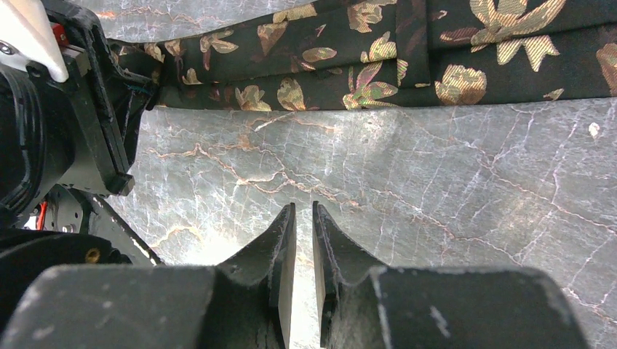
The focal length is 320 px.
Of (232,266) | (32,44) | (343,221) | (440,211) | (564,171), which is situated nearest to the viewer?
(232,266)

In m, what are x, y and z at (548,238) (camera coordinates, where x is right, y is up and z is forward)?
(0.105, -0.027, 0.135)

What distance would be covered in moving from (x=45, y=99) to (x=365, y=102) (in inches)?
5.48

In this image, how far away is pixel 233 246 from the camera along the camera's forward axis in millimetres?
228

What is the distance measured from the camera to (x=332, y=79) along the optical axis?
6.66 inches

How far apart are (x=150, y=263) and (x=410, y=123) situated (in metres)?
0.251

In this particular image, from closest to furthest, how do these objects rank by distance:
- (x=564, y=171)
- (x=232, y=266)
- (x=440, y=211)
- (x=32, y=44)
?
(x=232, y=266)
(x=32, y=44)
(x=564, y=171)
(x=440, y=211)

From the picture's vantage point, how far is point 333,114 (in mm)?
181

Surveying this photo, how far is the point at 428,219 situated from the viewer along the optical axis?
0.159 meters

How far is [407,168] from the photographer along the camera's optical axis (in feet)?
0.533

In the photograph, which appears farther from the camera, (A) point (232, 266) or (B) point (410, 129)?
(B) point (410, 129)

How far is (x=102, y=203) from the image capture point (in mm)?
313

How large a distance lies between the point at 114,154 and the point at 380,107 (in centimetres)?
14.4

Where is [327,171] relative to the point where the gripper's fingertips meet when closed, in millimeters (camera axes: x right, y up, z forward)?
(14, 19, 36)

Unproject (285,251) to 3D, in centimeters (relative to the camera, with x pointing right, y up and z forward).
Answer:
(-0.6, -2.3, 9.4)

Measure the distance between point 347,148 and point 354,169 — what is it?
1.3cm

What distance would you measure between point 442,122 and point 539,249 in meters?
0.070

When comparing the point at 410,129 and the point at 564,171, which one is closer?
the point at 564,171

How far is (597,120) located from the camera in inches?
4.89

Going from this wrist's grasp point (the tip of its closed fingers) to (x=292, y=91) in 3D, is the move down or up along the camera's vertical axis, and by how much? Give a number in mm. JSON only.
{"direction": "up", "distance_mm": 66}

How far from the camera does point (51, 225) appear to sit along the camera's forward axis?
34.8 centimetres

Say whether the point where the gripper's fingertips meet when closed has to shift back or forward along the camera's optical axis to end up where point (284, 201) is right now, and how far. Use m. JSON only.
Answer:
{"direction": "forward", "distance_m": 0.053}

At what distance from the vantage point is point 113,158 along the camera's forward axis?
0.557ft

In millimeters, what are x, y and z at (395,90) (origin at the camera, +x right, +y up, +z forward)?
(43, 41, 153)

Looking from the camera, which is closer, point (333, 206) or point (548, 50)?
point (548, 50)

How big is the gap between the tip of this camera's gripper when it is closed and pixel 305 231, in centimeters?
5.1

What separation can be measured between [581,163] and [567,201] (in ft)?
0.055
